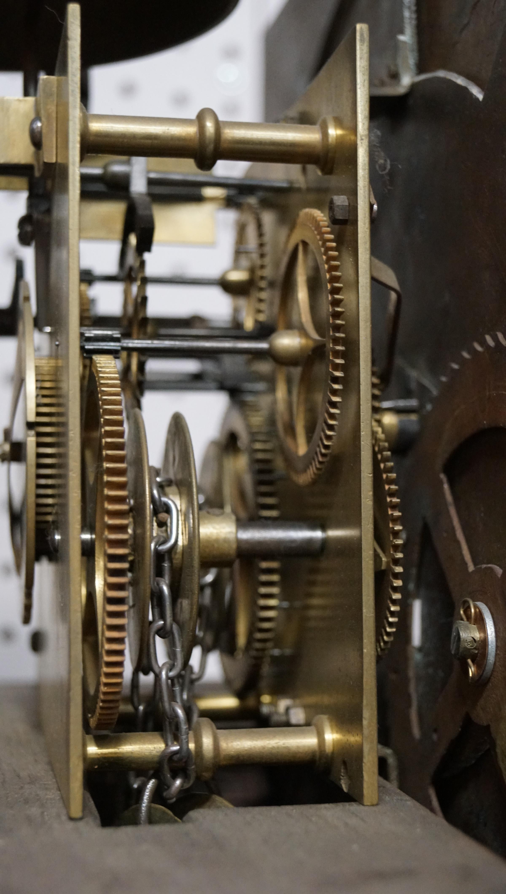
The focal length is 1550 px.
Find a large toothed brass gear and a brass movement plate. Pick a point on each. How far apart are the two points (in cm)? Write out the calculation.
Large toothed brass gear: pixel (104, 542), depth ≈ 30.4 cm
Brass movement plate: pixel (65, 348), depth ≈ 30.6 cm
Difference across the image ≈ 3.9 cm
Depth difference = 30.6 - 30.4 = 0.2 cm
Total distance = sqrt(difference across the image^2 + depth difference^2) = sqrt(3.9^2 + 0.2^2) = 3.9 cm
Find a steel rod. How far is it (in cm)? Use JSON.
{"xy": [181, 180], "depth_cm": 40.1}
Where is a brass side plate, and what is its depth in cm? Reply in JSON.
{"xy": [351, 465], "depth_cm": 32.1}
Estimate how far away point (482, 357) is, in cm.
33.4
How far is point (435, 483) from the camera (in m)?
0.36
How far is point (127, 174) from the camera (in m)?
0.39
